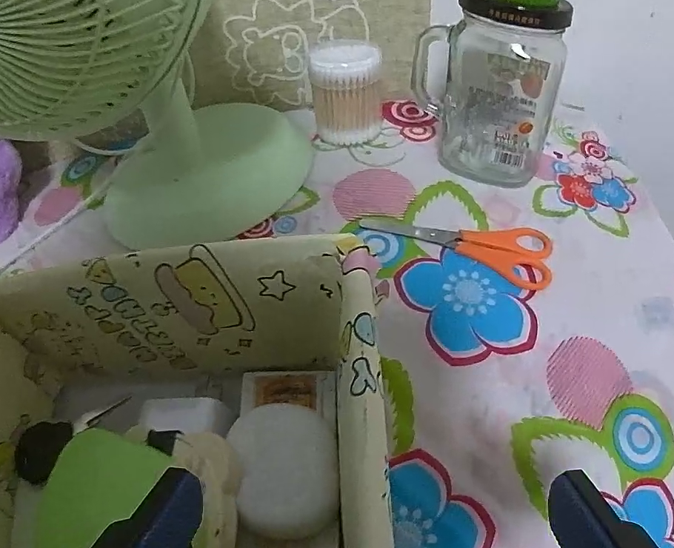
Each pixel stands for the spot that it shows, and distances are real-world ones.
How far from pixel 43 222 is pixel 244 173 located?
0.207 meters

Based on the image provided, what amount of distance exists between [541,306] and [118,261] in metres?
0.224

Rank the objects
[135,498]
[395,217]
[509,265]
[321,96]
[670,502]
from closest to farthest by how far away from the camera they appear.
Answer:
[135,498] → [670,502] → [509,265] → [395,217] → [321,96]

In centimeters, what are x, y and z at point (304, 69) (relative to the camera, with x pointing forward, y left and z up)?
(39.5, 3.3, 19.1)

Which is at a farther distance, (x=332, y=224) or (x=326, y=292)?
(x=332, y=224)

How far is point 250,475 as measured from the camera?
0.510 feet

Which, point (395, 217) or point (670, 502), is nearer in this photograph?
point (670, 502)

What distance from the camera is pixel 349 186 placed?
0.330 metres

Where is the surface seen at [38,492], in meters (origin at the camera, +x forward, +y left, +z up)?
(0.165, 0.146, -0.095)

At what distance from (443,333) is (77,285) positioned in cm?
18.6

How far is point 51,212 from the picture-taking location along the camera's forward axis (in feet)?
1.197

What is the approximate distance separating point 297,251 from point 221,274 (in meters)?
0.030

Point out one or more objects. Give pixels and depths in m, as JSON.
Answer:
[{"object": "floral tablecloth", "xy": [601, 361], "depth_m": 0.223}]

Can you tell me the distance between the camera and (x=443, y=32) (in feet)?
0.918

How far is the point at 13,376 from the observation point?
0.191 meters

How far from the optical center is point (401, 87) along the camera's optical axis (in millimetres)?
404

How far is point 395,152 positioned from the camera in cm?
35.4

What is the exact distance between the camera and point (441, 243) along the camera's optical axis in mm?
287
